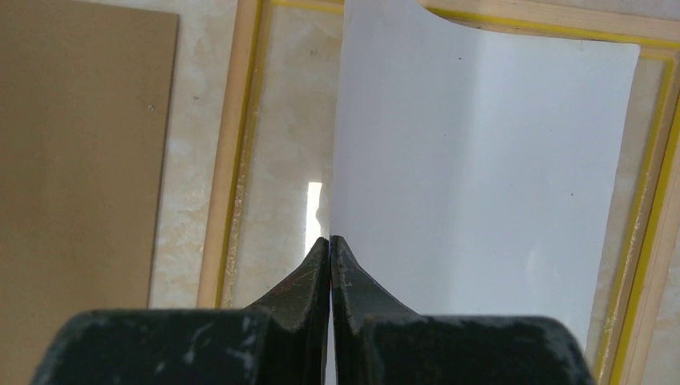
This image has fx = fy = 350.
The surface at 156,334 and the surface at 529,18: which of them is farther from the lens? surface at 529,18
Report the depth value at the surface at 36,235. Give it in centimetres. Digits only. 29
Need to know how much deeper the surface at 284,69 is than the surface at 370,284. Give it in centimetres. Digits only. 18
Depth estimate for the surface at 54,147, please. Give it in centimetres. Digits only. 28
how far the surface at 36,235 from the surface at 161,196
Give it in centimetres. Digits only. 12
